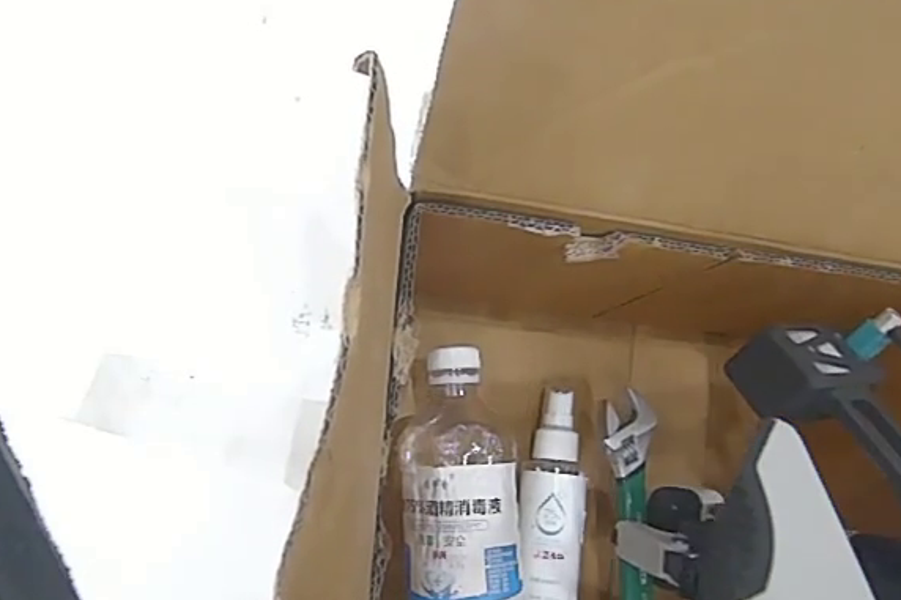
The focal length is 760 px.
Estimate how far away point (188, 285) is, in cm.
45.0
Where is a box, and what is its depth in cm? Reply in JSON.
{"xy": [695, 125], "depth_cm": 28.7}
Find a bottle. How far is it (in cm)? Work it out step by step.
Location: (457, 466)
Endpoints: (403, 513), (516, 507)
Size in pixels = sqrt((516 - 403)**2 + (513 - 507)**2) = 113 px
Physical size ~ 6.0 cm
Distance from the camera = focal length * physical size / size in pixels = 760 * 6.0 / 113 = 40.4 cm
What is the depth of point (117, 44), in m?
0.45
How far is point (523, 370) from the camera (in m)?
0.47
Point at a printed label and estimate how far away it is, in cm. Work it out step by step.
Location: (465, 588)
Endpoints: (408, 556), (519, 549)
Size in pixels = sqrt((519 - 408)**2 + (556 - 549)**2) = 111 px
Physical size ~ 5.9 cm
Distance from the camera = focal length * physical size / size in pixels = 760 * 5.9 / 111 = 40.4 cm
